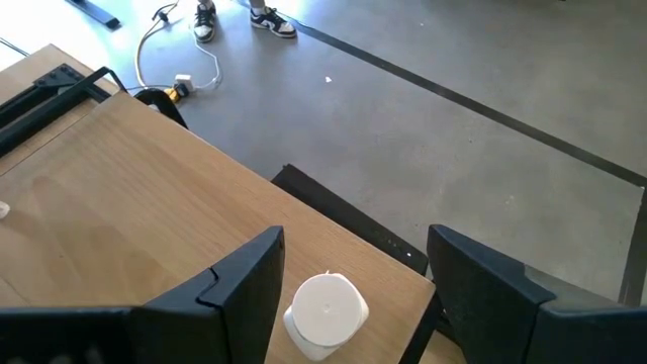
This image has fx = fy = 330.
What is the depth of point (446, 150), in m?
1.51
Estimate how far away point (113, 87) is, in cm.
37.5
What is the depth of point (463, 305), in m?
0.08
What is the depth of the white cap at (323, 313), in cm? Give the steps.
Actual size ~ 3.8 cm
Opposite edges: (302, 335), (352, 285)
Apparent size = sqrt((352 - 302)**2 + (335 - 285)**2) = 71 px
Depth = focal length * actual size / apparent size = 330 * 3.8 / 71 = 17.7 cm
